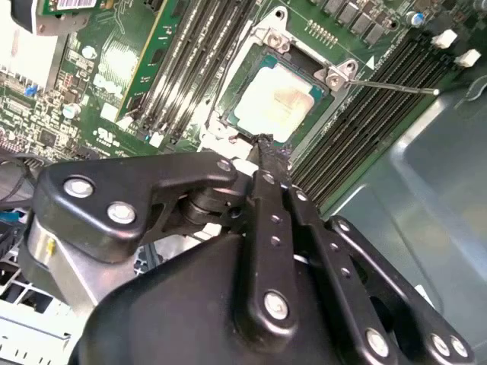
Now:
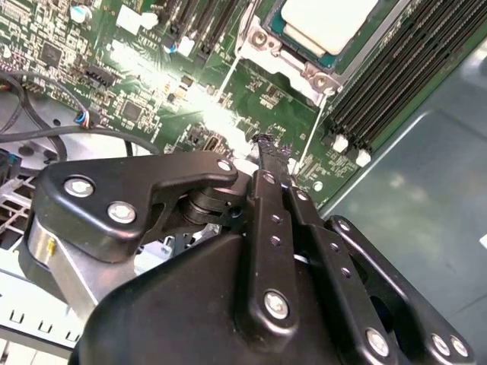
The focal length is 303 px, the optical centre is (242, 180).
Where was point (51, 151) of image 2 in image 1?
hidden
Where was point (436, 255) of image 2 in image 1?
hidden
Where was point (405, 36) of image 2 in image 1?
[342, 126]
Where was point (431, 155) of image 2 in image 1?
[362, 227]
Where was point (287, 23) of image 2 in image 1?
[239, 120]
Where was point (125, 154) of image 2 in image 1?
hidden
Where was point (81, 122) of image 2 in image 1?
hidden
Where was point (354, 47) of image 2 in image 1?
[299, 134]
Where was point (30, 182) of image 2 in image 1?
hidden
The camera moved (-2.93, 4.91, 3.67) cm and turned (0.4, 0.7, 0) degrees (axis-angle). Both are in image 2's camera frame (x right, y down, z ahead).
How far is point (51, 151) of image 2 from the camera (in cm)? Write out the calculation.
In image 1: hidden, so can't triangulate
Estimated depth ≈ 24.4 cm
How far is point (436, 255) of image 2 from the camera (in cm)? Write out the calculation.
In image 1: hidden, so can't triangulate
Estimated depth ≈ 14.3 cm
